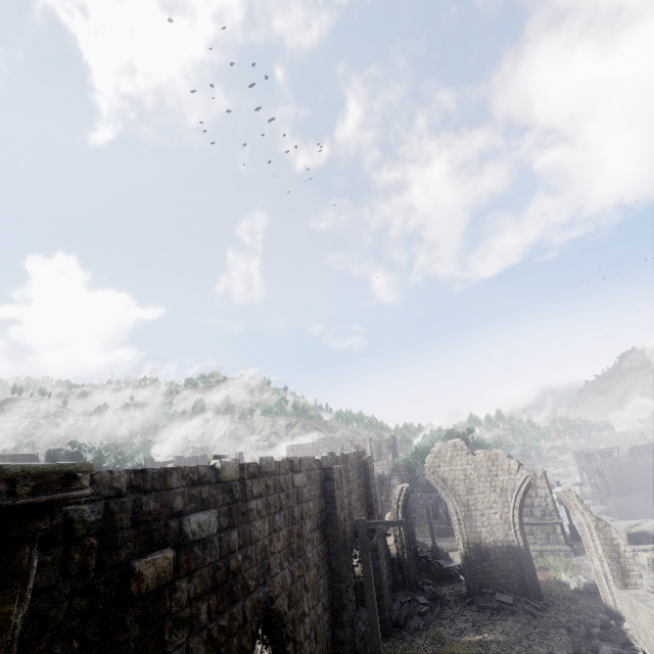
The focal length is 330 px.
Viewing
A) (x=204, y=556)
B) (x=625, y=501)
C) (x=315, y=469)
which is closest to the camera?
(x=204, y=556)

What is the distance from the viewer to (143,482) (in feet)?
15.8

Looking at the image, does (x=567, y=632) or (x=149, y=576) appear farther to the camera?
(x=567, y=632)

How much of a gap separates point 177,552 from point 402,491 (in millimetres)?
16839

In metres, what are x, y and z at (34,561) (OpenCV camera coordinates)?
(-2.31, 1.85, 2.58)

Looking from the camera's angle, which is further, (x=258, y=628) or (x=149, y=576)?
(x=258, y=628)

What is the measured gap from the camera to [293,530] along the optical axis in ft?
28.1

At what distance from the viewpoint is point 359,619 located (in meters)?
12.2

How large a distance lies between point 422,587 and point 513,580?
4703 millimetres

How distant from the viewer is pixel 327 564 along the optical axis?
10117 millimetres

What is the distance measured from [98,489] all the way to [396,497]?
60.6 ft

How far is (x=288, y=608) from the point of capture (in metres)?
7.48

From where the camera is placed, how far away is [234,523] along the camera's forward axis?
642cm

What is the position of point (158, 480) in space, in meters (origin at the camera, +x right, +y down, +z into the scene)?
(-2.60, 2.38, 5.06)

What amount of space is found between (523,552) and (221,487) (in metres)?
17.8

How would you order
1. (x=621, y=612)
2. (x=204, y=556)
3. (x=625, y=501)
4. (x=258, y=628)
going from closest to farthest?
(x=204, y=556)
(x=258, y=628)
(x=621, y=612)
(x=625, y=501)

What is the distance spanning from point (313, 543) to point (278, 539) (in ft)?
7.47

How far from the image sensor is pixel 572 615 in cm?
1488

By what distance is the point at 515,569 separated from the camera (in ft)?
54.1

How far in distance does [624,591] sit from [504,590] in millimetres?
5560

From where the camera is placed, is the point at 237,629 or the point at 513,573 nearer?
the point at 237,629

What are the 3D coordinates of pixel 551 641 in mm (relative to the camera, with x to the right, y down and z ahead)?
(8553, 11982, 12469)

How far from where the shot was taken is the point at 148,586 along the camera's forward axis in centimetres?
444
